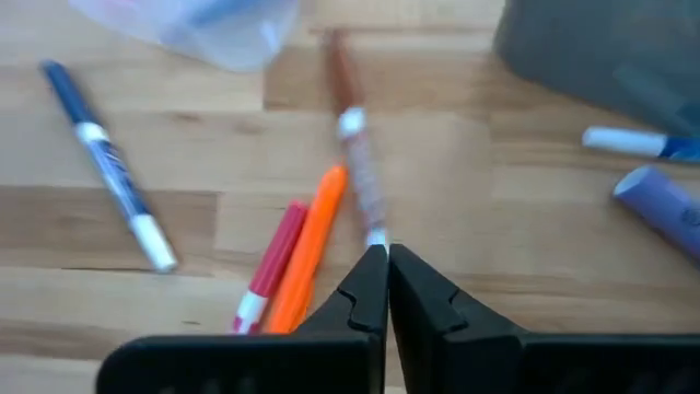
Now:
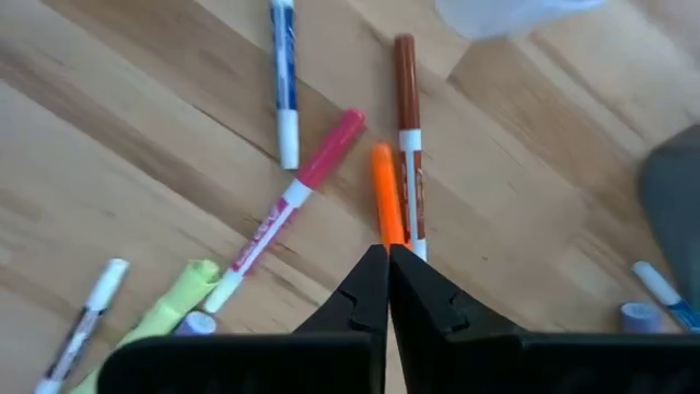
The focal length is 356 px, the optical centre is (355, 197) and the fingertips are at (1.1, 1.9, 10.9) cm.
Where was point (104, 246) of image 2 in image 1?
out of view
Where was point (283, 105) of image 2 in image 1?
[129, 216]
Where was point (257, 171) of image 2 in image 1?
[139, 291]
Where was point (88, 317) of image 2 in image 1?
out of view
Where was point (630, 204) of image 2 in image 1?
[519, 90]
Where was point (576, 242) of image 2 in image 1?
[499, 158]
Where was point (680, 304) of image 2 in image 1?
[673, 144]
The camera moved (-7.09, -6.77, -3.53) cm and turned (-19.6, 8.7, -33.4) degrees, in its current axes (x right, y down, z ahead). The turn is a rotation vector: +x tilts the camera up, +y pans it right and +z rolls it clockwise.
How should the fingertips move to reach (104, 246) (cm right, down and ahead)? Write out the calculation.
Same point in image 1: out of view, so can't triangulate
Estimated depth ≈ 19.1 cm
Right of the camera ≈ -13.6 cm
Down from the camera ≈ 2.7 cm
From the fingertips = (right, down, depth) − fingertips = (-13.6, 2.7, 19.1) − (1.1, 1.9, 10.9) = (-14.7, 0.8, 8.2) cm
Would closing now pinch that exact spot? no
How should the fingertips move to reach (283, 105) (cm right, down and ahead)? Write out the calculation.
Same point in image 1: (129, 216)
Lens distortion: small
With the camera's turn undone = (129, 216) rotated by (19.6, -8.7, 33.4) degrees = (88, -89)
Shift in x = 88 − 283 = -195 px
Pixels from centre = 88 − 355 = -267 px
Depth = (focal length × move right − pixels from centre × move ahead) / shift = (356 × (-7.09) − (-267) × (-3.53)) / (-195) = (-2524.04 − 942.51) / (-195) = -3466.55 / (-195) = 17.8 cm
Right of the camera = (x − centre x) × depth / focal length = (283 − 355) × 17.8 / 356 = -3.6 cm
Down from the camera = (y − centre y) × depth / focal length = (105 − 197) × 17.8 / 356 = -4.6 cm
From the fingertips = (right, down, depth) − fingertips = (-3.6, -4.6, 17.8) − (1.1, 1.9, 10.9) = (-4.7, -6.5, 6.9) cm
Would closing now pinch that exact spot? no
